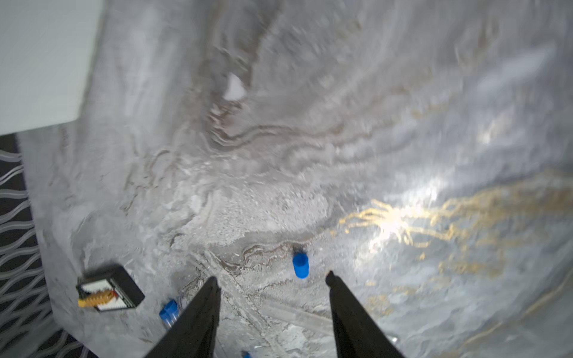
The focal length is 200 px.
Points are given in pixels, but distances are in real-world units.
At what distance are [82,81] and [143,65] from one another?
96 millimetres

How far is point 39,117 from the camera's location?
0.230 m

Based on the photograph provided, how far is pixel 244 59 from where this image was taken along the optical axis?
0.158m

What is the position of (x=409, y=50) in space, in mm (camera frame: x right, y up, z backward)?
(82, 72, -125)

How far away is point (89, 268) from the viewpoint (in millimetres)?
373

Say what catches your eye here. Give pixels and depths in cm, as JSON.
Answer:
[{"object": "loose stopper", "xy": [300, 264], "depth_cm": 19.5}]

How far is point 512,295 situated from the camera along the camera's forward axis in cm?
15.8

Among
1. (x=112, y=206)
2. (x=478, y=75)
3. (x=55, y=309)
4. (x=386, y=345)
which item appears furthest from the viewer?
(x=55, y=309)

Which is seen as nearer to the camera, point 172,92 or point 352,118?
point 352,118

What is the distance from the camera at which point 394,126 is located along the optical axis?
142mm

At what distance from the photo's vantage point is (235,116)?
6.95 inches

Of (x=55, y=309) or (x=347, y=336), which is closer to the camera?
(x=347, y=336)

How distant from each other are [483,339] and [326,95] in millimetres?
242

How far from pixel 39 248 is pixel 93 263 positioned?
17.2 centimetres

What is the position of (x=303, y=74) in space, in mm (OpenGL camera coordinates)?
(19, 70, -148)

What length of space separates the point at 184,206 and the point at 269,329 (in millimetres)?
188

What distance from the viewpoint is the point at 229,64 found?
162 mm

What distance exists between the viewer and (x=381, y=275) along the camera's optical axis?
0.614ft
